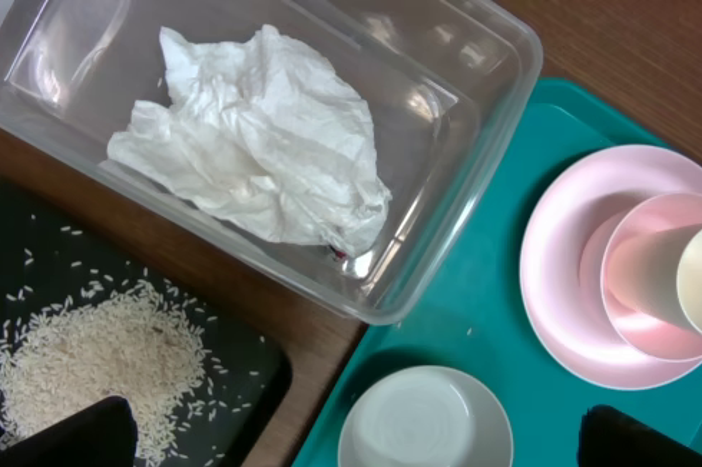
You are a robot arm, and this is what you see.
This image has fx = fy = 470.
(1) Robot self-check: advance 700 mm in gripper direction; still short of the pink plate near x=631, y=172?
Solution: No
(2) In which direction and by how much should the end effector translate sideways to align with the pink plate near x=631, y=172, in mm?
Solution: 212 mm right
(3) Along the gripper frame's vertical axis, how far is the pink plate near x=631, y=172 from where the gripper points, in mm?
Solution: 26 mm down
